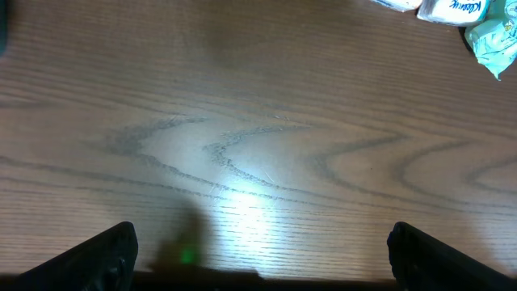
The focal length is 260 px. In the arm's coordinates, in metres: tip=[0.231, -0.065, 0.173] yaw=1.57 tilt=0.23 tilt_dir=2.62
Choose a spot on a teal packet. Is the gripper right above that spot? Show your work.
Teal packet: at (490, 37)
Spot straight below the gripper: (238, 132)
Gap right in the picture ≈ 0.232 m
Gap up in the picture ≈ 0.095 m
Picture right, in the arm's axes = (cos(yaw), sin(yaw)) = (cos(1.57), sin(1.57)) = (0.001, 1.000)
Picture up, in the arm's axes = (-sin(yaw), cos(yaw)) = (-1.000, 0.001)
Move = gap right × picture right + gap up × picture up = 0.232 × (0.001, 1.000) + 0.095 × (-1.000, 0.001) = (-0.095, 0.232) m
Target = tip + move = (0.231, -0.065) + (-0.095, 0.232) = (0.136, 0.167) m
Distance to move = √((-0.095)² + 0.232²) = 0.251 m
Lined up (within 0.02 m)? 0.251 ≥ 0.02, so no
